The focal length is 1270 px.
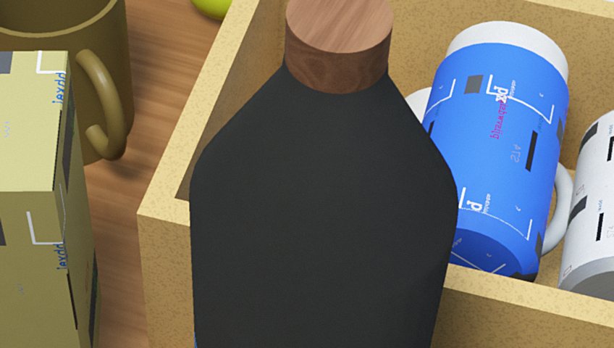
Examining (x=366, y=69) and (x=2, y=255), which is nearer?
(x=366, y=69)

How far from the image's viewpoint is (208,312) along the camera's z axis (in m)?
0.42

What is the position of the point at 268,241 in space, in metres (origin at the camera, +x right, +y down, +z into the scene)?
(-0.012, 0.020, 0.381)

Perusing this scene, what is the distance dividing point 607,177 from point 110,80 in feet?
0.82

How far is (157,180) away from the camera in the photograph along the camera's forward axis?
559 mm

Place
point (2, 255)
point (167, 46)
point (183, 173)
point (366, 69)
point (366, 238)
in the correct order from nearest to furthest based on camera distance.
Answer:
point (366, 69)
point (366, 238)
point (2, 255)
point (183, 173)
point (167, 46)

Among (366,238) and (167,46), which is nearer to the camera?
(366,238)

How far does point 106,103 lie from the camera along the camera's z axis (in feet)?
2.12

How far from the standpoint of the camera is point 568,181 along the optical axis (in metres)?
0.65

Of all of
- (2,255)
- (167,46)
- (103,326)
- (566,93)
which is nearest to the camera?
(2,255)

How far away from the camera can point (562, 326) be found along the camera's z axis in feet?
1.73

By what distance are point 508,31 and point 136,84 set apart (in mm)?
251

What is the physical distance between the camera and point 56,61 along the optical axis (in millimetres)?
521

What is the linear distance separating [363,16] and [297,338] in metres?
0.11

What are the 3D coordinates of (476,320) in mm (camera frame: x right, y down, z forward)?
(72, 63, 541)

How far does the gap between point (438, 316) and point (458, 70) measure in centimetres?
12.3

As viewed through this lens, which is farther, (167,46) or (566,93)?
(167,46)

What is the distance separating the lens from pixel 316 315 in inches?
15.29

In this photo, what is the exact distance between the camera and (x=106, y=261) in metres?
0.68

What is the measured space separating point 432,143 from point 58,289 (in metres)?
0.20

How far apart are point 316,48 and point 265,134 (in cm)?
4.0

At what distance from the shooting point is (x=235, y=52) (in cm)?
61.3

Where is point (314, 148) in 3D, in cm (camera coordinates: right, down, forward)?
(0.2, -0.7, 36.6)
